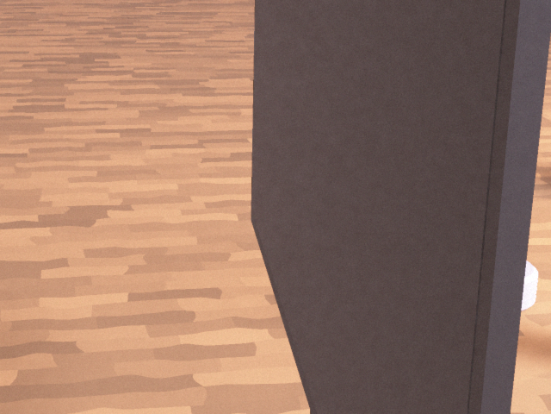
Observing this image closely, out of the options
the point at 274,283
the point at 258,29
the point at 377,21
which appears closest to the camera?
the point at 377,21

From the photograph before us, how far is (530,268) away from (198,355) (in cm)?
34.5

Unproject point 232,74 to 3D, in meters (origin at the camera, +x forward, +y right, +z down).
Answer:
(2.094, -0.085, -0.264)

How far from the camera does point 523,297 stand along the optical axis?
1.003m

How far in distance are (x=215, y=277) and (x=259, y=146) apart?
0.338 m

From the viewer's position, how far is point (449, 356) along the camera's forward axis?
11.62 inches

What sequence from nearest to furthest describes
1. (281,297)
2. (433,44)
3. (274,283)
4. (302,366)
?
(433,44) → (302,366) → (281,297) → (274,283)

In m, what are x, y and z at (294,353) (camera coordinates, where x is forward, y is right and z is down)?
(0.608, 0.011, 0.085)

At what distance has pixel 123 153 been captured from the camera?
1.516m

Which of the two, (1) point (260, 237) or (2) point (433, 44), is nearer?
(2) point (433, 44)

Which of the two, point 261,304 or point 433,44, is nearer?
point 433,44

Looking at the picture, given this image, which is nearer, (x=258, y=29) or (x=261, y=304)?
(x=258, y=29)

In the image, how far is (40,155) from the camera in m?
1.497

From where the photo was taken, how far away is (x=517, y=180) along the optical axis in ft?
0.824

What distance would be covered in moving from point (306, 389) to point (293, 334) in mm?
49

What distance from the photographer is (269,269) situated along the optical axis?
718 millimetres

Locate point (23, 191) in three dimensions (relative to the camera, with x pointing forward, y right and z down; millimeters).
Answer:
(1338, -321, -20)

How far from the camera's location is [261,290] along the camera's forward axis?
3.439 feet

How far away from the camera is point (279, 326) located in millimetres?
968

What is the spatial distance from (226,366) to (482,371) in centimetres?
63.5

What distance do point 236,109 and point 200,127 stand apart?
0.454ft

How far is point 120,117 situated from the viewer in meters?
1.725
